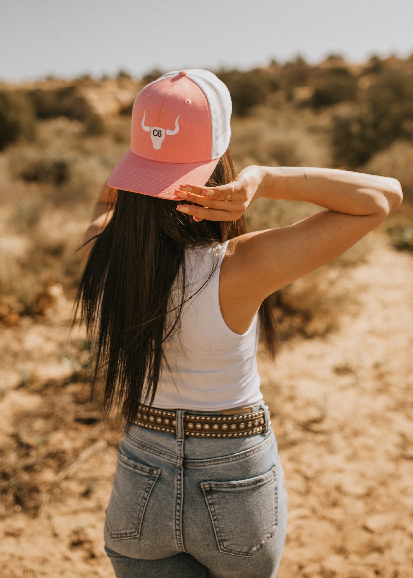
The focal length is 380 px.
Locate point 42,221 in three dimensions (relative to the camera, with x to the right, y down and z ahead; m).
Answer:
(-2.47, -1.02, 5.67)

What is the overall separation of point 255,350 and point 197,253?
340 mm

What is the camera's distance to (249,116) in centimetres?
1817

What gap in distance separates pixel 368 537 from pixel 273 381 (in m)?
1.35

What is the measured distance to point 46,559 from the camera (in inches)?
75.2

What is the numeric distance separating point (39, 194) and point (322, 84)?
2042cm

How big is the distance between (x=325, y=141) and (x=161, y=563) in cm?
1237

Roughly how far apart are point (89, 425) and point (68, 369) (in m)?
0.79

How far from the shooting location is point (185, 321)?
0.89 m

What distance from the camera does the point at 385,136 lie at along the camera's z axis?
34.7ft

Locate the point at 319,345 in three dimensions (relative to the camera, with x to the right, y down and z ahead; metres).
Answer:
(1.14, 0.57, 3.81)

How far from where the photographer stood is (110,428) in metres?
2.71

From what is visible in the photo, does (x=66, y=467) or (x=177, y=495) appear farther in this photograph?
(x=66, y=467)

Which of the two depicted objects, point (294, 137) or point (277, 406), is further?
point (294, 137)

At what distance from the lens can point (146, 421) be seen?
0.97 metres

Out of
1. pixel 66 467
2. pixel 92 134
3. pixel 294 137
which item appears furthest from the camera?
pixel 92 134

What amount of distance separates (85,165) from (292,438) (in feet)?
23.3

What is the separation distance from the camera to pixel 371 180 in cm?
107

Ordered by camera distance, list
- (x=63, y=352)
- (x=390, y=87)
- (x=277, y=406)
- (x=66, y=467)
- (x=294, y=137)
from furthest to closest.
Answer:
(x=390, y=87) → (x=294, y=137) → (x=63, y=352) → (x=277, y=406) → (x=66, y=467)

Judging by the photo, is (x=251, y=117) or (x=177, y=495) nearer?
(x=177, y=495)

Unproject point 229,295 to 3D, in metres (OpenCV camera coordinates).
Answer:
(0.05, 0.02, 0.85)

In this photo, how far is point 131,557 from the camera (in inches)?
36.9

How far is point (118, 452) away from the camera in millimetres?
1020
